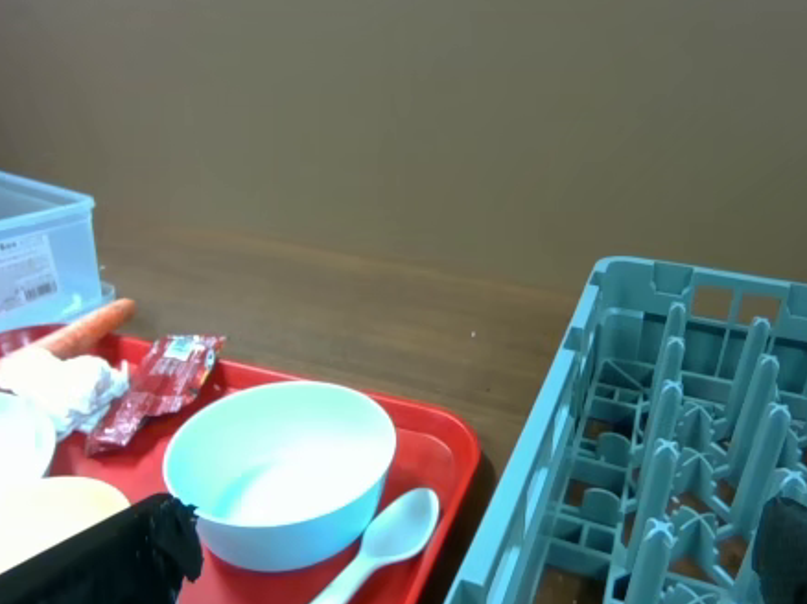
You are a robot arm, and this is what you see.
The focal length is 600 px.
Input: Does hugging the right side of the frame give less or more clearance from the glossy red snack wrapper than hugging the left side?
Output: More.
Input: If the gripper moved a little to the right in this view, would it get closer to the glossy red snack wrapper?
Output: No.
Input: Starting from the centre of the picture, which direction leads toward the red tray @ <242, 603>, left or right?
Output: Left.
